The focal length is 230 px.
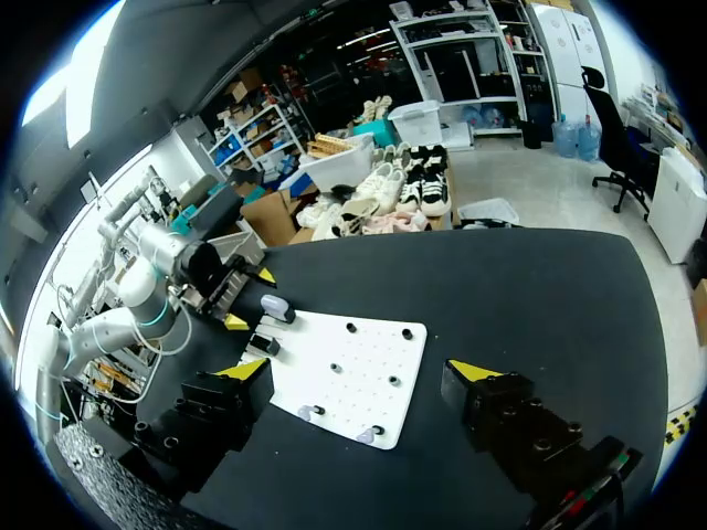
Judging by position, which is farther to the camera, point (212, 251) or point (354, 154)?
point (354, 154)

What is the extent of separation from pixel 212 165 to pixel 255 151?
4.944 feet

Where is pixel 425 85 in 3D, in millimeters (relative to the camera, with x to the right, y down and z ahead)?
(839, -2389, 2081)

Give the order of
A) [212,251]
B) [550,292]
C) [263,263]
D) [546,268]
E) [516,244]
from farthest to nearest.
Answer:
1. [263,263]
2. [212,251]
3. [516,244]
4. [546,268]
5. [550,292]

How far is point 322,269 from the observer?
1.478 feet

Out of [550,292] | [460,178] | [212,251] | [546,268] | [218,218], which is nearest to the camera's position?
[550,292]

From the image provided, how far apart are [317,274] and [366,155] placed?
951 mm

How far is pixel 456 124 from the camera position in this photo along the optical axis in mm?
1348

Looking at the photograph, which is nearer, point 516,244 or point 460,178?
point 516,244

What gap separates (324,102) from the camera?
118.72 inches

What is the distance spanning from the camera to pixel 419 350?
0.262 meters

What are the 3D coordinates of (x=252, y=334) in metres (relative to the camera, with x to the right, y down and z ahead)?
(-0.205, 0.110, 0.408)

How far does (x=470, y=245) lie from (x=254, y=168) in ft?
14.588

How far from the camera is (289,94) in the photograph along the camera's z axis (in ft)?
8.247

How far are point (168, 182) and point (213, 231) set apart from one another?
3.770m

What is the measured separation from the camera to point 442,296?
305 mm

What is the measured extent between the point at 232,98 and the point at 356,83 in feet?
7.698

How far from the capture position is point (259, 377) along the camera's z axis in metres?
0.092

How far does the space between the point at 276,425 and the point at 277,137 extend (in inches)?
157.86

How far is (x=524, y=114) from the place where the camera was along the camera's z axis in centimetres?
167.2

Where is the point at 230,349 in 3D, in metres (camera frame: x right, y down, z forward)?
(-0.260, 0.147, 0.406)

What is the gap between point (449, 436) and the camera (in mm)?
186

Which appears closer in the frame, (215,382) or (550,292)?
(215,382)
